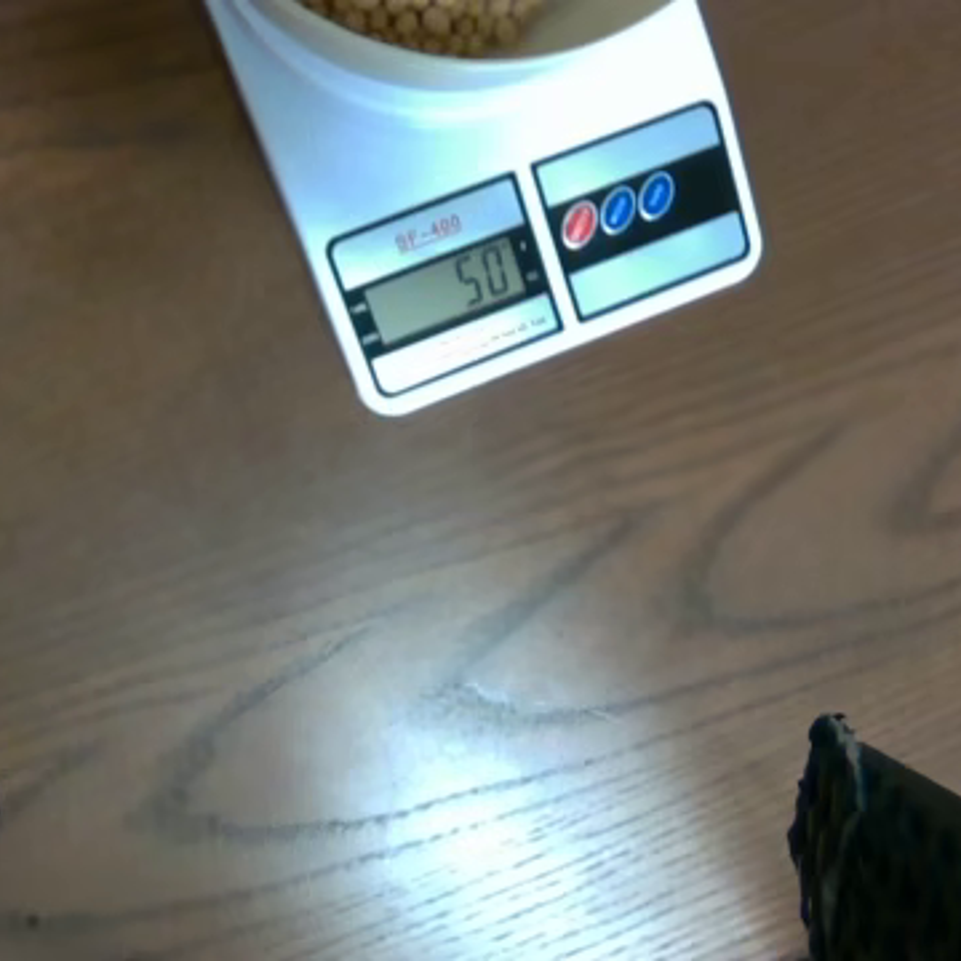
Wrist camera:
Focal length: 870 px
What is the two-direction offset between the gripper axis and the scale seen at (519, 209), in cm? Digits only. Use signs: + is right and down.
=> [+3.9, -2.7]
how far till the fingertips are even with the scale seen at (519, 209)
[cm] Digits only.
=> 22.5
